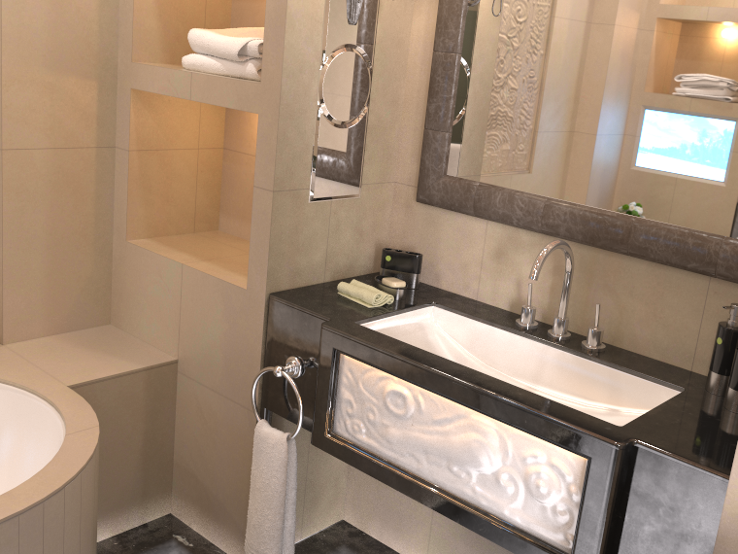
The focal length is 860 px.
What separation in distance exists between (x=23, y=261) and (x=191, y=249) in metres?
0.50

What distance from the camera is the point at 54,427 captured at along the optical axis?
89.2 inches

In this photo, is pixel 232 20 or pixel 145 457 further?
pixel 232 20

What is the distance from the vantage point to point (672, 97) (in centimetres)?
201

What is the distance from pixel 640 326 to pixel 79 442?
4.64 feet

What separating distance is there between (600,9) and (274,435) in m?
1.37

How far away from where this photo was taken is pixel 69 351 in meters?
2.65

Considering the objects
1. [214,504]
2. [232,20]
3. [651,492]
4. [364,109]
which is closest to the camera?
[651,492]

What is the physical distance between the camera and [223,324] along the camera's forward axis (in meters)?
2.50

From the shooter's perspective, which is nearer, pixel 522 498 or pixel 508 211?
pixel 522 498

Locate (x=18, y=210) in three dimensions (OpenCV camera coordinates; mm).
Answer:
(-1045, -199, 2574)

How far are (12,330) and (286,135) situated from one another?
1.10m

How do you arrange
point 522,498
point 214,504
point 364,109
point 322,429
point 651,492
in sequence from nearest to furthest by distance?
1. point 651,492
2. point 522,498
3. point 322,429
4. point 364,109
5. point 214,504

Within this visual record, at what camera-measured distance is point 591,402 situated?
2.11 metres

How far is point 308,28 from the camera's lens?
2.23 metres

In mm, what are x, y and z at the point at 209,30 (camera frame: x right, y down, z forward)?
(-470, -724, 2522)

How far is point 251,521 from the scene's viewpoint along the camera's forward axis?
2366 millimetres

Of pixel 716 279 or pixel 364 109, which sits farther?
pixel 364 109

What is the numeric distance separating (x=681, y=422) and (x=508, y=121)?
939 millimetres

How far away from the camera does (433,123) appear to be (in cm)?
246

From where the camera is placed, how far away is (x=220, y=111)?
2936 millimetres

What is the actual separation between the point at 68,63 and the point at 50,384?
950 mm

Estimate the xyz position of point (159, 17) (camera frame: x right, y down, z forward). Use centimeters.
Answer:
(-65, -81, 267)
